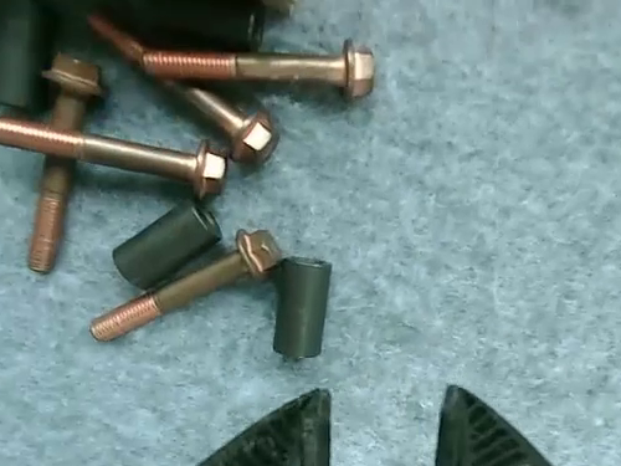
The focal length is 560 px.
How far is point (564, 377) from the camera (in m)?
0.218
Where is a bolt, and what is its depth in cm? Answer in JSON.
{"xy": [257, 254], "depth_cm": 19.2}
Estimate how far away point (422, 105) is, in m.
0.201
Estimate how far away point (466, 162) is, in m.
0.204
